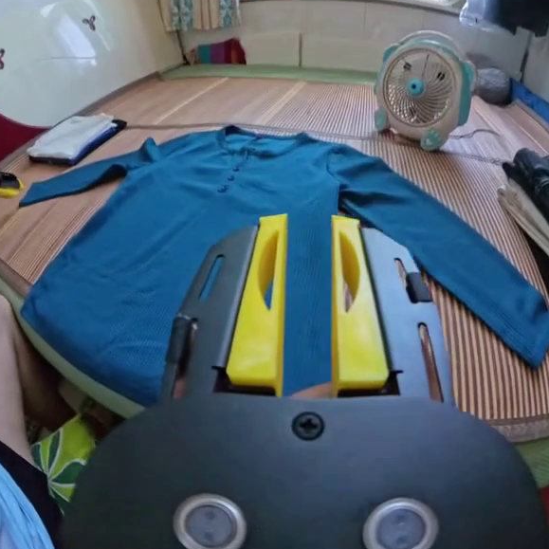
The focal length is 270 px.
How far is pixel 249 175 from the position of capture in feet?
2.067

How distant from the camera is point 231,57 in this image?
1.567 m

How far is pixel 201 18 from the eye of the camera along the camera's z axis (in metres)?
1.285

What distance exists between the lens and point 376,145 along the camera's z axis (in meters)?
0.706

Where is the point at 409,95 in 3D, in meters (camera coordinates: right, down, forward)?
(0.422, -0.560, 0.642)

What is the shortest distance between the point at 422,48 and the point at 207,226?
806mm

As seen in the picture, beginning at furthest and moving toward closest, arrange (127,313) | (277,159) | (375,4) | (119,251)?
1. (375,4)
2. (277,159)
3. (119,251)
4. (127,313)

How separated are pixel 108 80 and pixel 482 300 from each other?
199.2cm

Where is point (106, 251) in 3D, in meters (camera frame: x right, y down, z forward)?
(-0.372, -0.035, 0.532)

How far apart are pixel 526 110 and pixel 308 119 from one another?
1262 mm

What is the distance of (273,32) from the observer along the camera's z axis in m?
1.365

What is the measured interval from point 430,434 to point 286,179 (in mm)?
623

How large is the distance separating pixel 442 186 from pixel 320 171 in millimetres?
324

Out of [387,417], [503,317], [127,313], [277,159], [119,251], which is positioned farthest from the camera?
[277,159]

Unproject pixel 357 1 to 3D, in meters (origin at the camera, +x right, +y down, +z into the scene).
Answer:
(0.478, -1.709, 1.038)

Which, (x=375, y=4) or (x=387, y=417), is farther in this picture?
(x=375, y=4)

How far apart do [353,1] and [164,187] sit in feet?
5.652

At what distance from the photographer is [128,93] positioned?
1.326 m

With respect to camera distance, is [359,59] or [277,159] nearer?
[277,159]

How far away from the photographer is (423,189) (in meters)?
0.558

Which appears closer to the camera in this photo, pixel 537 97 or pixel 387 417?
pixel 387 417

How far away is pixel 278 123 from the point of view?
0.845 metres

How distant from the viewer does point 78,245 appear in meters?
0.546
